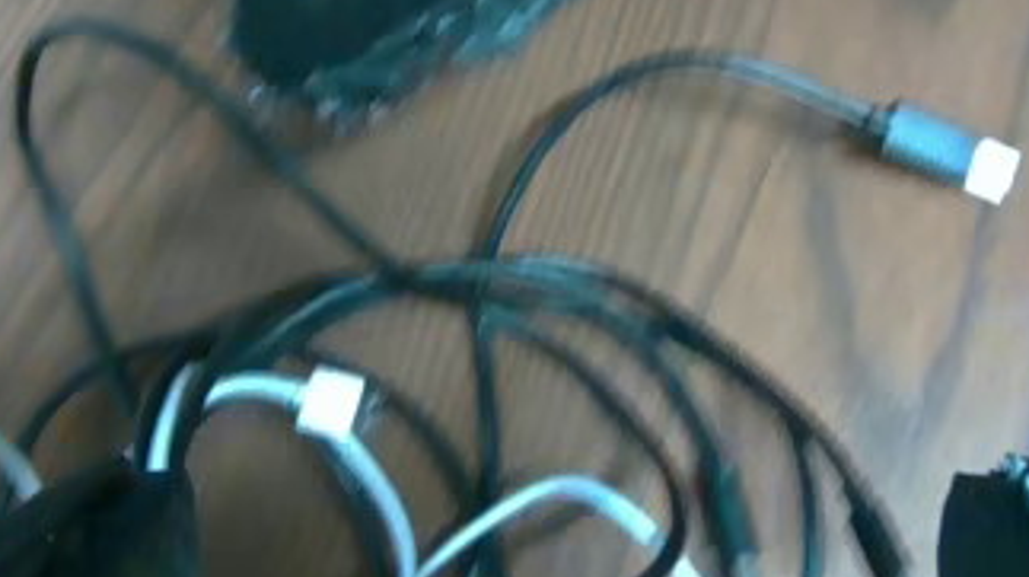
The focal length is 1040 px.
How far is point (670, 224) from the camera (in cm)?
30.4
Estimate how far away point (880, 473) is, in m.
0.268
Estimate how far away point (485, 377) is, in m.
0.289
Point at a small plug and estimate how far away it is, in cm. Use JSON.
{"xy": [919, 138], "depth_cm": 30.2}
